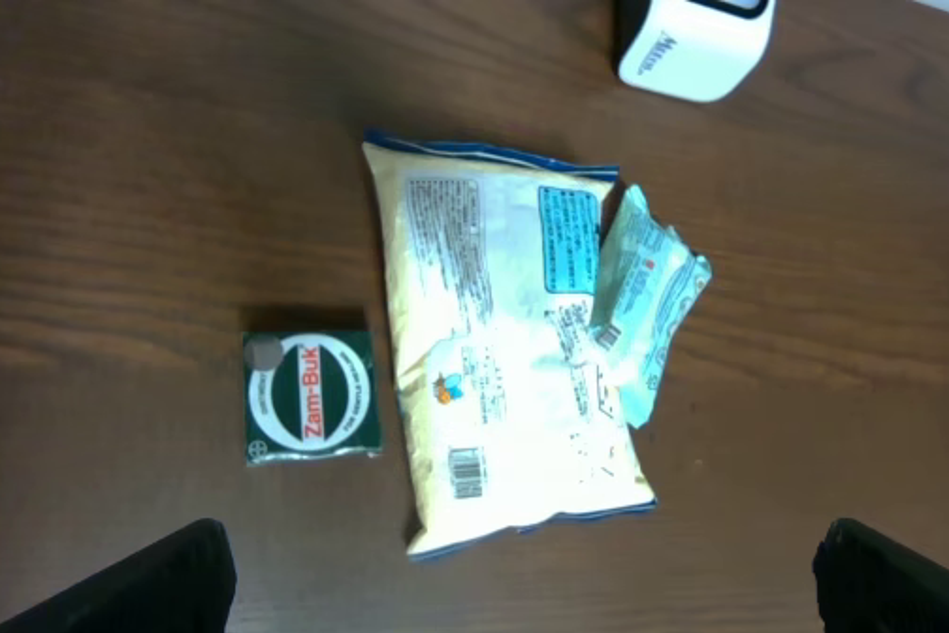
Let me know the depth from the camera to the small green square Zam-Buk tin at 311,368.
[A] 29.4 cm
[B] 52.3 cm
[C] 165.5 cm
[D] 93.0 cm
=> [A]
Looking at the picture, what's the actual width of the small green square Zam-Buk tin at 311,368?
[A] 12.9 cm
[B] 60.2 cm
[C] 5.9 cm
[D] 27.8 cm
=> [C]
